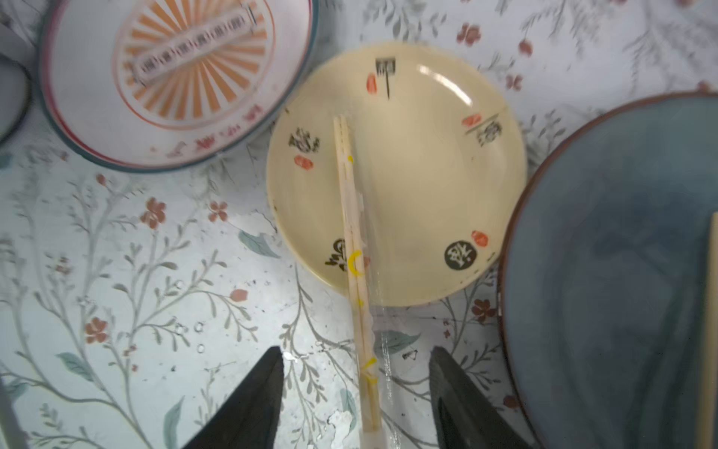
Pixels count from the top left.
Q1. How far left or right should I steer the arm to line up with the cream plate at <437, 133>? Tell me briefly.
A1. Should be 2.1 in right.

Q2. Estimate the camera's range to the cream plate at <437, 133>. Tell me briefly.
A2. 6.5 in or so.

